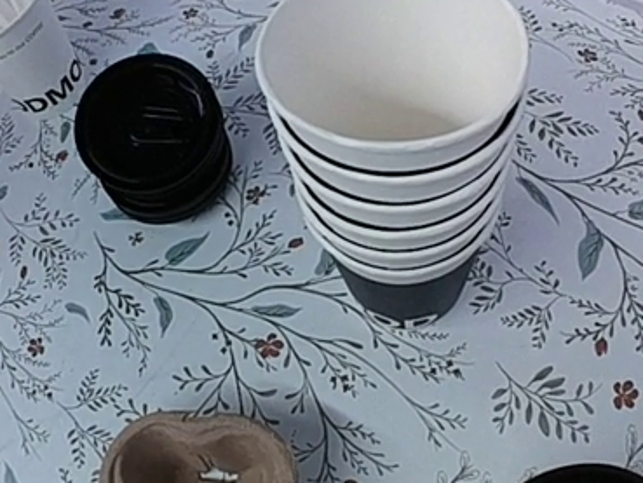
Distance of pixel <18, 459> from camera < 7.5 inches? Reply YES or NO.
NO
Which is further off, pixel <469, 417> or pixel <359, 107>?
Pixel <469, 417>
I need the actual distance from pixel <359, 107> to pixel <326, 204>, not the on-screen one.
1.6 inches
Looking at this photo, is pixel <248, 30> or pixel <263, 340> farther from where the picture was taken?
Pixel <248, 30>
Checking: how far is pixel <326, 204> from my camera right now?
8.4 inches
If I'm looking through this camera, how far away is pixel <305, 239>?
14.7 inches
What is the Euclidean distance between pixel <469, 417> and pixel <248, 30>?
13.7 inches
